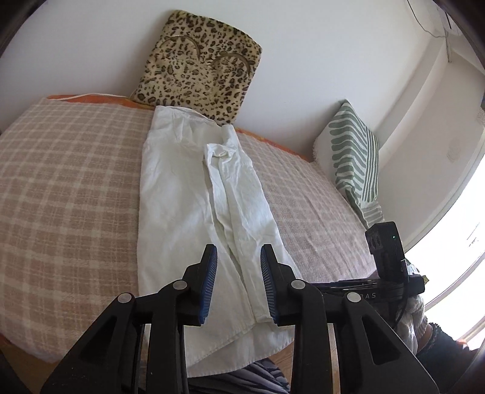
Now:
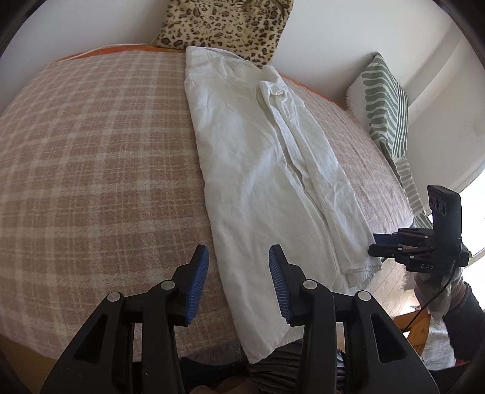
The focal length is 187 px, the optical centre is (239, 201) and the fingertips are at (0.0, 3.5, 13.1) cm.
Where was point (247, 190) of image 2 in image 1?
[169, 245]
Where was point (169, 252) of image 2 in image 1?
[106, 285]
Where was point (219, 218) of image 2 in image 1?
[143, 266]
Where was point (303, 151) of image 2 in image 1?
[231, 207]
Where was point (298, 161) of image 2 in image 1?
[223, 216]
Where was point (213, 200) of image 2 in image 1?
[141, 251]
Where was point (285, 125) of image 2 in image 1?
[220, 184]
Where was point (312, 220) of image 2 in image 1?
[226, 271]
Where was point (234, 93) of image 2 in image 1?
[182, 157]
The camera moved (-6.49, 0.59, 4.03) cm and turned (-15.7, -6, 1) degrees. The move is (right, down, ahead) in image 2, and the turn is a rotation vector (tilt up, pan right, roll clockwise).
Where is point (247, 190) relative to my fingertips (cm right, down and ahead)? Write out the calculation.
Same point in image 1: (169, 245)
Lens distortion: too large to triangulate
Estimated depth ≈ 17.3 cm
Right of the camera = (x − centre x) × depth ÷ focal length = (247 − 239) × 17.3 ÷ 187 = 0.7 cm
Down from the camera = (y − centre y) × depth ÷ focal length = (190 − 201) × 17.3 ÷ 187 = -1.0 cm
Offset = (right, down, depth) − fingertips = (0.7, -1.0, 17.3) − (0.0, 3.5, 13.1) = (0.7, -4.5, 4.2) cm
Between the fingers? no
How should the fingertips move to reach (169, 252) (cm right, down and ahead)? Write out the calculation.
Same point in image 1: (106, 285)
Lens distortion: too large to triangulate
Estimated depth ≈ 13.3 cm
Right of the camera ≈ -5.4 cm
Down from the camera ≈ 4.0 cm
Offset = (right, down, depth) − fingertips = (-5.4, 4.0, 13.3) − (0.0, 3.5, 13.1) = (-5.4, 0.5, 0.2) cm
Between the fingers? no
